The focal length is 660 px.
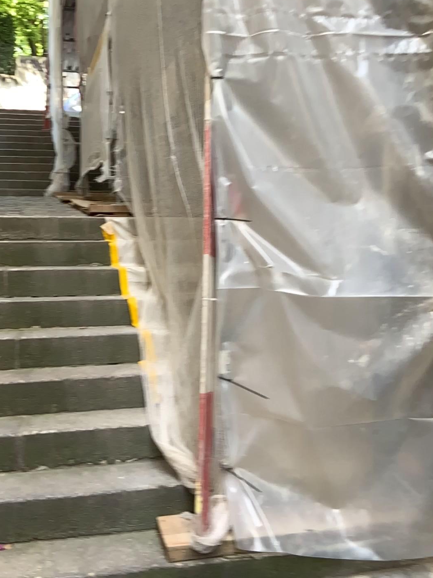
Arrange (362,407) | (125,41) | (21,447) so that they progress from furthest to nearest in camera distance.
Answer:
(125,41) > (21,447) > (362,407)

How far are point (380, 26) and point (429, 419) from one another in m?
1.48

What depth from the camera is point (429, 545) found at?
2411 mm

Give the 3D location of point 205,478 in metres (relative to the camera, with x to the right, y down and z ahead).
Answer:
(-0.04, 0.65, 2.32)

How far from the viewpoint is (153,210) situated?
11.7ft

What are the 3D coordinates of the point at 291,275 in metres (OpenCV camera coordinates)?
(0.27, -0.05, 2.40)

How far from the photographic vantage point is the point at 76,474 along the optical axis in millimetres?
2685

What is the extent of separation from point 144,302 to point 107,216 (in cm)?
118

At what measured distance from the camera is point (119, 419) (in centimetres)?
300

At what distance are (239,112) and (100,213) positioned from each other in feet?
8.22

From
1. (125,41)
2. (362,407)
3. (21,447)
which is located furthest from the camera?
(125,41)

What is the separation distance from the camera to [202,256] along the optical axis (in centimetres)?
256

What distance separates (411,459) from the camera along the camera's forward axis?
7.94 ft

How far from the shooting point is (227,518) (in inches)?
93.0

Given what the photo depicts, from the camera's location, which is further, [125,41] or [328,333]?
[125,41]

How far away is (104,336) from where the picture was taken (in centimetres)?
354

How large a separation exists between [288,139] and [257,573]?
156 centimetres

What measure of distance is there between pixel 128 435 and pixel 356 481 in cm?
103

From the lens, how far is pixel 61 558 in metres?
2.35

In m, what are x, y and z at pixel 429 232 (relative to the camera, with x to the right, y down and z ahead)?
(0.79, -0.21, 2.42)

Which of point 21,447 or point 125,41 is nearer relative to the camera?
point 21,447

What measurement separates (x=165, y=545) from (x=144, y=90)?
8.00 ft
